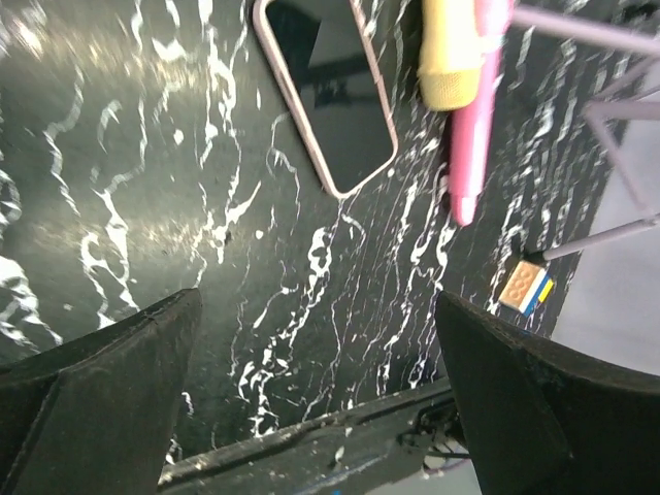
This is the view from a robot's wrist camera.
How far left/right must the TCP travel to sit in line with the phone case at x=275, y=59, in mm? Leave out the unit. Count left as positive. +28
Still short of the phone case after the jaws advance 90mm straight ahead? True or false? true
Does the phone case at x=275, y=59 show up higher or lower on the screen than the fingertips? higher
